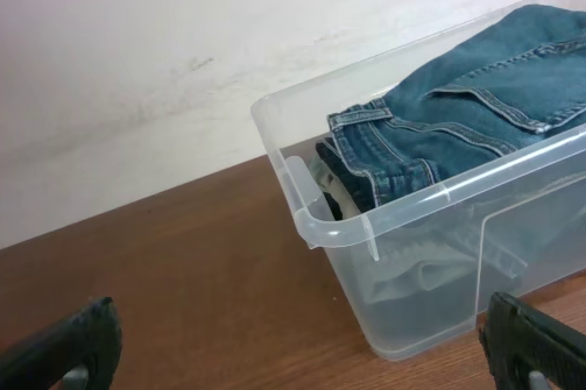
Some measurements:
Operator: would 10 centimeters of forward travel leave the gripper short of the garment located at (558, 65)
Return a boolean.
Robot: true
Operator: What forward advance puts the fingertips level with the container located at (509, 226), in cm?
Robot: 12.0 centimeters
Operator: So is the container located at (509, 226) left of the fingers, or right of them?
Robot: right
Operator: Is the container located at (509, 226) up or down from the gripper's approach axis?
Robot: down
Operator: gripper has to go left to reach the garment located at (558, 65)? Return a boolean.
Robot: false
